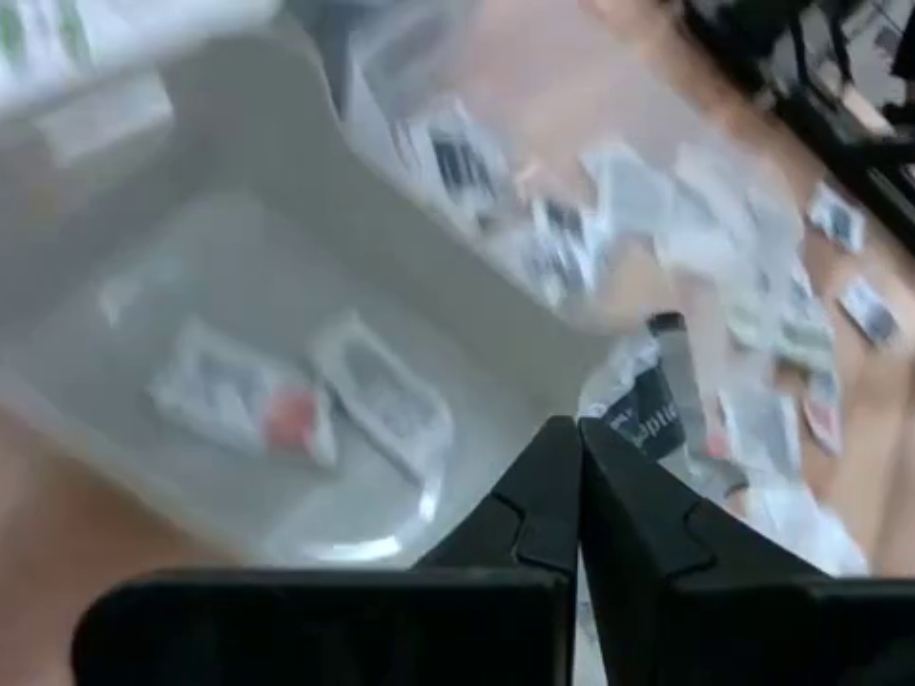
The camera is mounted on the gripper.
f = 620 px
(1) Can you confirm whether the white packet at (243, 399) is narrower than 5 cm? Reply YES or NO.
Solution: YES
(2) What 3D move in camera directions (left/right, up/down, forward/back) takes the white packet at (243, 399) to the position of the white bin at (218, 218)? No need to be exact.
Solution: 2 cm to the left; 7 cm up; 3 cm forward
